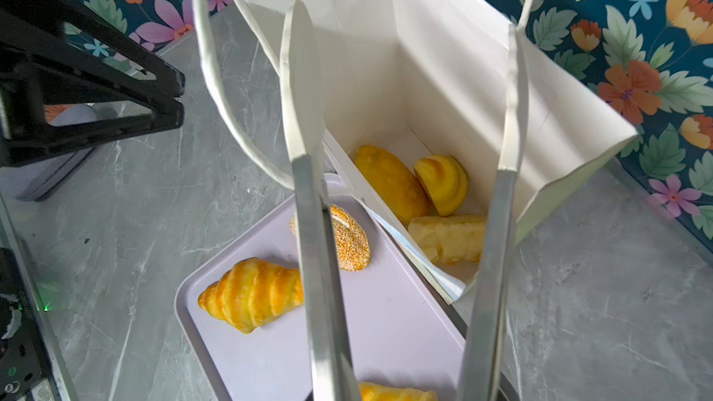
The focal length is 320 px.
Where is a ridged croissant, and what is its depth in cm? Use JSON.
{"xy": [258, 292], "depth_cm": 37.6}
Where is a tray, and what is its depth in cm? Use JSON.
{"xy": [405, 338], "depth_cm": 39.2}
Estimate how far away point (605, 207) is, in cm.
41.9
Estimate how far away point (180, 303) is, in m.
0.419
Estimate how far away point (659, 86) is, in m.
0.348
